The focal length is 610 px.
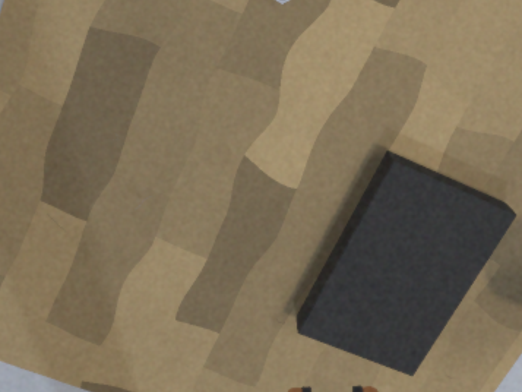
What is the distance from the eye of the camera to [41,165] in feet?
1.250

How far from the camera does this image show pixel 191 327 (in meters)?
0.428

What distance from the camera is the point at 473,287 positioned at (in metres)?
0.416

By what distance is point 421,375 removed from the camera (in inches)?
17.49

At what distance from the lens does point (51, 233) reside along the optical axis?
0.399 m
